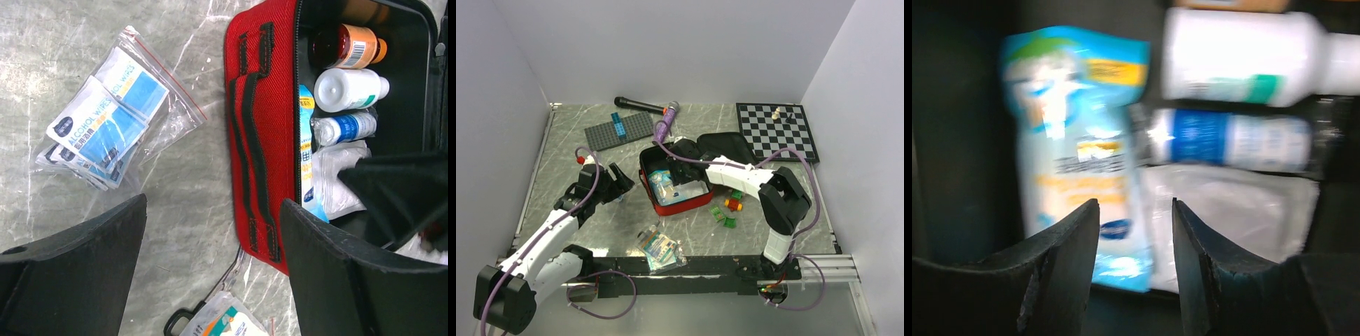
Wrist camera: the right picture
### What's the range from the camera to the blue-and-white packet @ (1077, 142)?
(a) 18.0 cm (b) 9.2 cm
a

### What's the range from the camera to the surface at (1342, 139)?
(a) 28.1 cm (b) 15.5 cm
b

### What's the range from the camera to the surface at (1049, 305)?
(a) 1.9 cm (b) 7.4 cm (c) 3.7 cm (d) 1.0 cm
b

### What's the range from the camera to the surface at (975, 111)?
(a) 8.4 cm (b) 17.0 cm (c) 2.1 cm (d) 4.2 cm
b

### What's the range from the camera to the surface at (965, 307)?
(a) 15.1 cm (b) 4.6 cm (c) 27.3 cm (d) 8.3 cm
b

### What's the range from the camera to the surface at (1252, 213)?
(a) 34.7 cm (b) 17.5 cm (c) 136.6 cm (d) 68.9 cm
b

